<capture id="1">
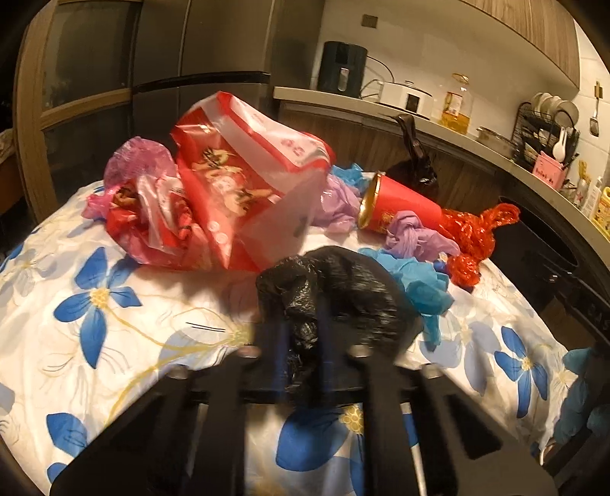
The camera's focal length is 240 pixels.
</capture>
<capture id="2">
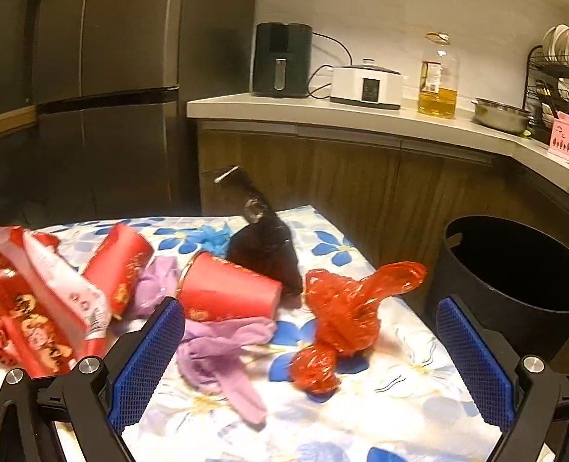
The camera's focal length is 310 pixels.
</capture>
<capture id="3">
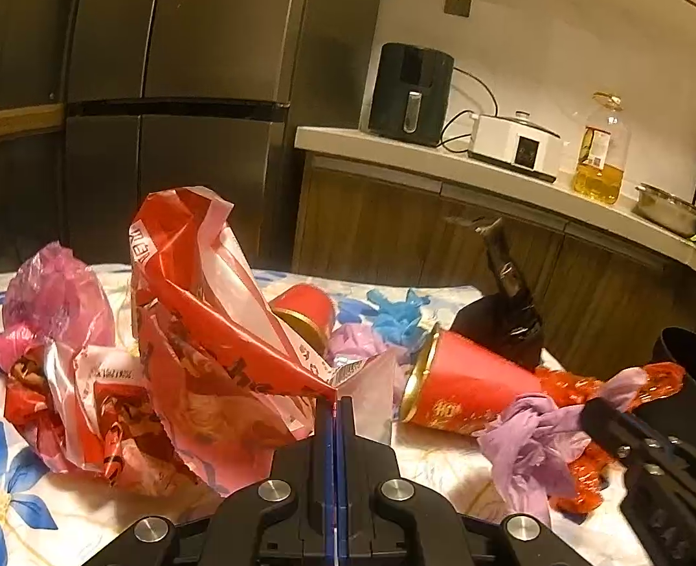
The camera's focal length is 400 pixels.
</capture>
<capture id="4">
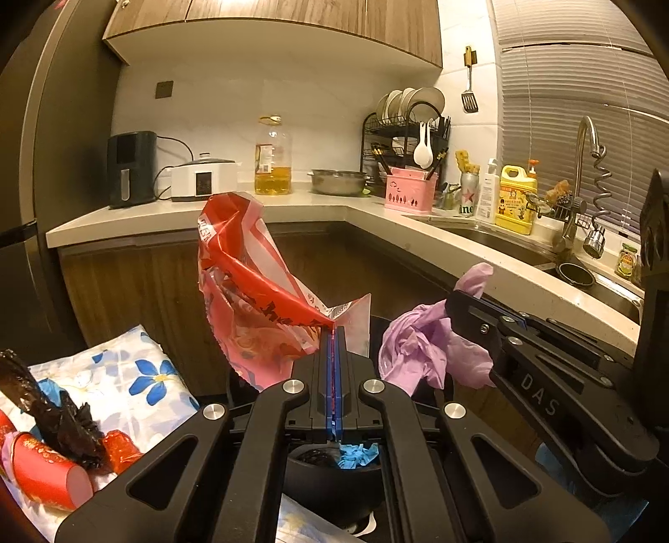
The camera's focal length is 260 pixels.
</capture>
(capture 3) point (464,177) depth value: 80.5 centimeters
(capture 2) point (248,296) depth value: 25.3 centimeters
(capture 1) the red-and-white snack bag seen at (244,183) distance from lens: 15.8 centimeters
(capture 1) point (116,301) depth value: 12.8 centimeters
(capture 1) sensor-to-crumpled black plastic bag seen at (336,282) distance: 12.3 centimeters
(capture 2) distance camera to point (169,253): 40.6 centimeters
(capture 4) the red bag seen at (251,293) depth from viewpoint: 12.8 centimeters
